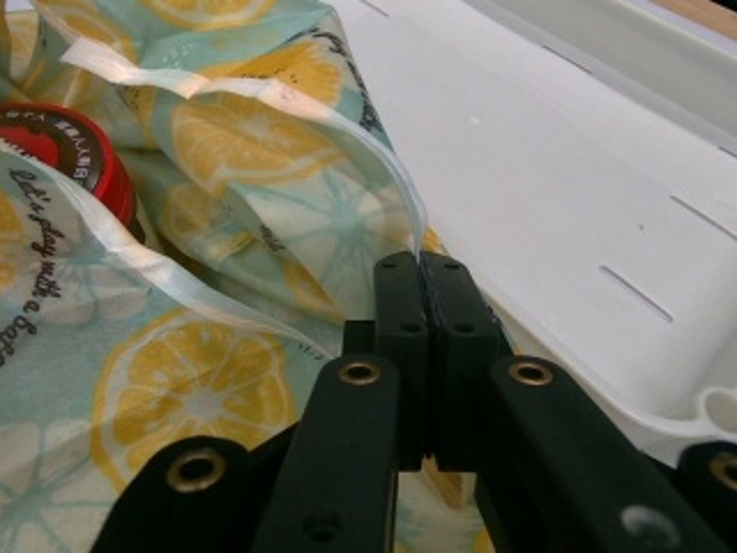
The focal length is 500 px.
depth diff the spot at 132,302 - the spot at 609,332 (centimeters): -8.3
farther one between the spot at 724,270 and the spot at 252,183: spot at 724,270
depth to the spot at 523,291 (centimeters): 20.8
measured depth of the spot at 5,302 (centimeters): 10.2
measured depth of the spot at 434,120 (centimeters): 26.2
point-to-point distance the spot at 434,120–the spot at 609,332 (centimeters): 13.6
